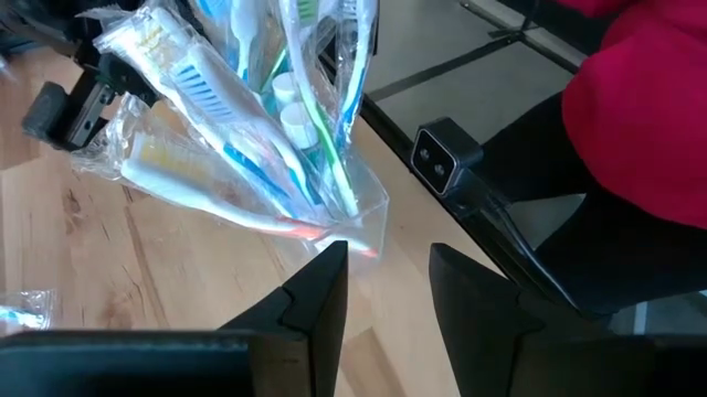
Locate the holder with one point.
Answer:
(276, 165)

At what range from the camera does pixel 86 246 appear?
0.279 metres

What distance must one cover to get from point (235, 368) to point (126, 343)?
0.036ft

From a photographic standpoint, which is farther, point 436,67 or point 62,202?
point 436,67

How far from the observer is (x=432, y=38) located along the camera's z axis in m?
1.941

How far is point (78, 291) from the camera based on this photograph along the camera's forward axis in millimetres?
257

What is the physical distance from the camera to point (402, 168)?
0.323 m

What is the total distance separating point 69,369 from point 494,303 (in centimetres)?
6.3

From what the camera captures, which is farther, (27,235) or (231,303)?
(27,235)

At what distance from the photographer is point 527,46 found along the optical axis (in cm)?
188.7

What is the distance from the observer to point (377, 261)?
26.8cm

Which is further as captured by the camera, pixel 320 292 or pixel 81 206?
pixel 81 206

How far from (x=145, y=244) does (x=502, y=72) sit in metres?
1.849

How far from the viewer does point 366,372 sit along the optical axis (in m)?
0.225

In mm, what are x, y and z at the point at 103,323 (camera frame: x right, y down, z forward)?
(-174, 84, 244)

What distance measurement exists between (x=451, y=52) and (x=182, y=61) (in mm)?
1960

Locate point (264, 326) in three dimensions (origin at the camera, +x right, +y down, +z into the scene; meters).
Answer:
(-0.015, 0.021, 0.060)

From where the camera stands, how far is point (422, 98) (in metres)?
1.650
